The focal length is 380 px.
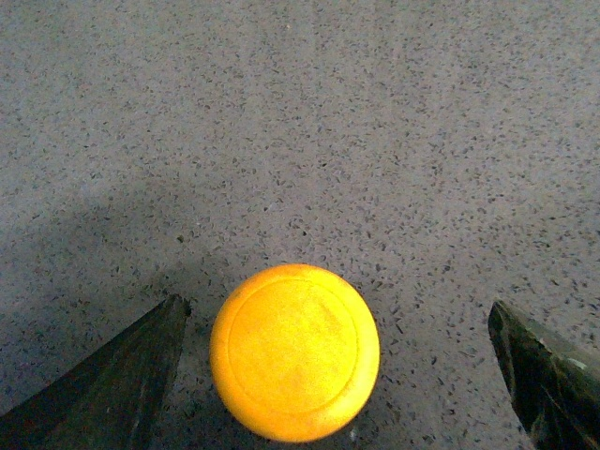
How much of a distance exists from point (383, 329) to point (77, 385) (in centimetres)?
10.9

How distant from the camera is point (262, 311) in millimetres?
81

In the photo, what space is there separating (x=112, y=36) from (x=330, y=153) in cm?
18.3

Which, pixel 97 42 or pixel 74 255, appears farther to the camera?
pixel 97 42

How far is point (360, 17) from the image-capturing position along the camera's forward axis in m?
0.249

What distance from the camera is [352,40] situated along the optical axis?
23.7 cm

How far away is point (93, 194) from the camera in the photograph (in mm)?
189

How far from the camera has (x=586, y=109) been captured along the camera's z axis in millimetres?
197

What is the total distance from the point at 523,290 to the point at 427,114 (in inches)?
4.04

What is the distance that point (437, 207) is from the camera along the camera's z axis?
173 millimetres

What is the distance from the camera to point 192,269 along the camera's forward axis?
0.540 feet

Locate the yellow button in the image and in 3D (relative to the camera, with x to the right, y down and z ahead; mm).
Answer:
[295, 352], at (-1, 25, 77)

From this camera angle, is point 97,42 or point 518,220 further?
point 97,42

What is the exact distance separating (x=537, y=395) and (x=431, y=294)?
7.3 cm

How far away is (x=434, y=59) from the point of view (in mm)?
224

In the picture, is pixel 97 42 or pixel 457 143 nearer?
pixel 457 143

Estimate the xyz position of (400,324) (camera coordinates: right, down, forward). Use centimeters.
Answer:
(4.0, 3.7, 14.8)

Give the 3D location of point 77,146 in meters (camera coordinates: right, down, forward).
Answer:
(-0.123, -0.046, 0.206)
